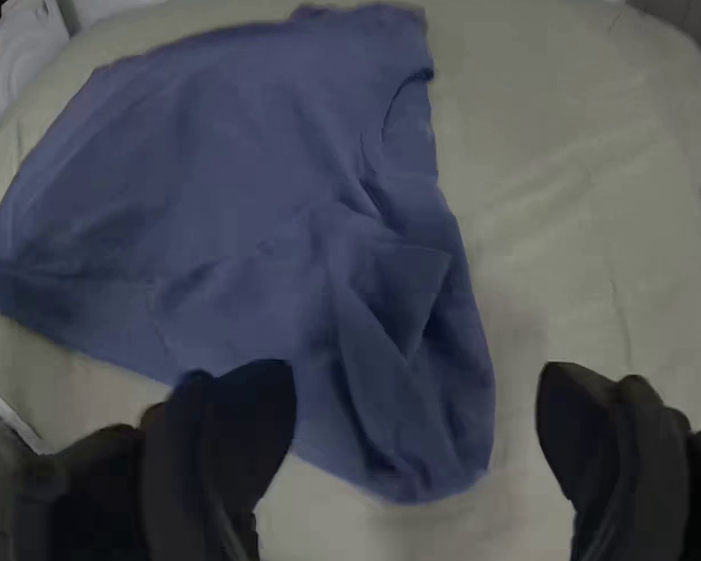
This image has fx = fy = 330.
the spot at (x=582, y=350) compared to the spot at (x=175, y=211), nearer ... The spot at (x=582, y=350)
the spot at (x=297, y=278) depth estimate ... 0.20 m
the spot at (x=556, y=178) to the spot at (x=618, y=282) depth separation ... 0.04 m
the spot at (x=285, y=274) to the spot at (x=582, y=350) straight line ... 0.19 m
the spot at (x=510, y=283) distance to camera ... 0.18 m
estimated depth of the spot at (x=285, y=274) ... 0.20 m
